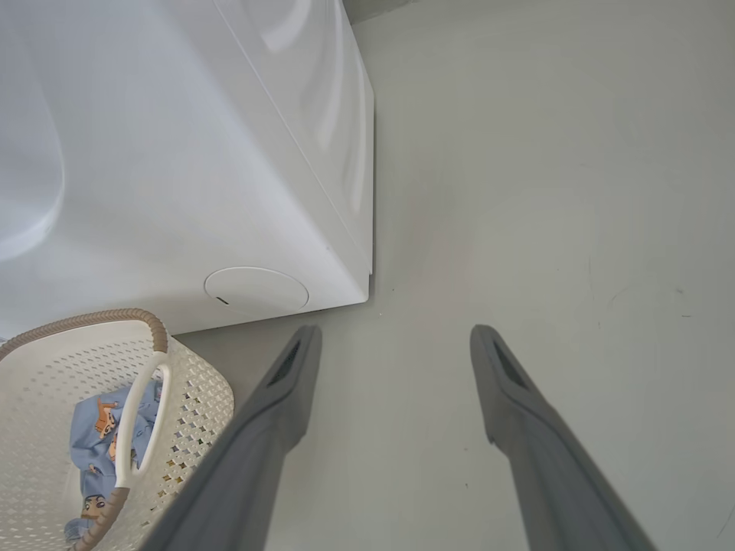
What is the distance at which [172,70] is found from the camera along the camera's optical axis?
0.670 ft

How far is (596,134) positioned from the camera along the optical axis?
44.9cm

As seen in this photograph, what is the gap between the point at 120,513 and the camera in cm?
26.7

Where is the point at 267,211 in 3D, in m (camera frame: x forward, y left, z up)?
(0.303, 0.081, 0.051)

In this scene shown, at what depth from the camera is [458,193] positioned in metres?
0.48

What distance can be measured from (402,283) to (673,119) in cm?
37.9

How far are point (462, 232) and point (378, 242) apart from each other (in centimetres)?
10.7

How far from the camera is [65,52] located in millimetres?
194

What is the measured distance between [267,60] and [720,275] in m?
0.43

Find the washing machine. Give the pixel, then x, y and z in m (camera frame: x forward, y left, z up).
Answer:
[161, 154], at (0.253, 0.139, 0.082)

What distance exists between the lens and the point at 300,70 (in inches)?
12.93

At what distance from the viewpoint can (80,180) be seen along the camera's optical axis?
10.60 inches

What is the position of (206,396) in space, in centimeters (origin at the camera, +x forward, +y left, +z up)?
(38.4, 16.4, -12.3)

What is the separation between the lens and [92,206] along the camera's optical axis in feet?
0.96

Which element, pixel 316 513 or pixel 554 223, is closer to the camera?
pixel 316 513

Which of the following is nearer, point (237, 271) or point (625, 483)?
point (625, 483)

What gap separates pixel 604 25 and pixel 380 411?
641mm

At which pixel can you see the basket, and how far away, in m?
[200, 390], 0.377 m

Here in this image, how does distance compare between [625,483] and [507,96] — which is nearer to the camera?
[625,483]
